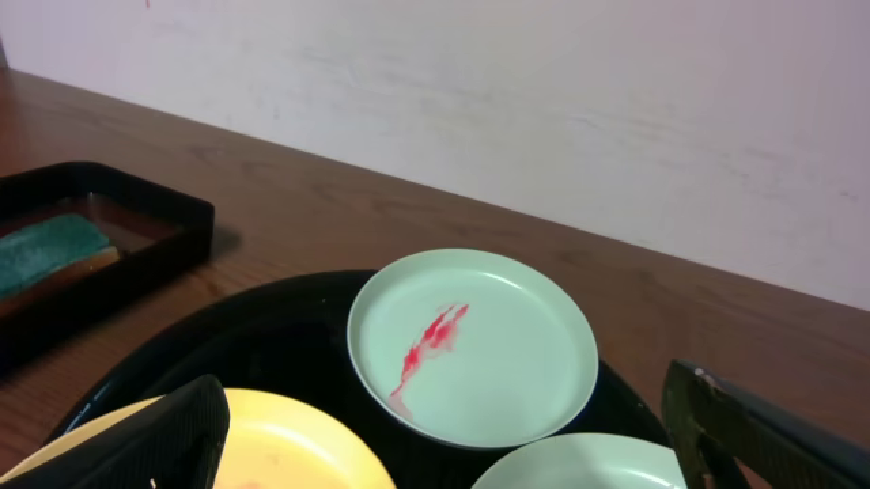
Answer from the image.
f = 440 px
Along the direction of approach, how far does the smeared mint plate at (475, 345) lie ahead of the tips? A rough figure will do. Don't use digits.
Twenty-one centimetres.

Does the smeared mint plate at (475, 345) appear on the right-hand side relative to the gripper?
Yes.

